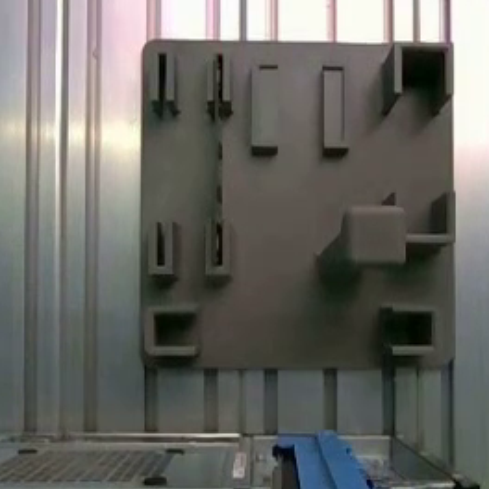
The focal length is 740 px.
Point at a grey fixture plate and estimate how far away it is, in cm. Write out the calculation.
Pixel: (319, 152)
Endpoints: (298, 43), (298, 367)
Size in the image = 367 - 43 = 324 px
Physical size: about 21.5 cm
Distance from the camera = focal length * physical size / size in the image = 740 * 21.5 / 324 = 49.1 cm
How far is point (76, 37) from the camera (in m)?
0.488
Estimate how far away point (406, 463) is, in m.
0.415
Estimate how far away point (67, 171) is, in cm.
48.5
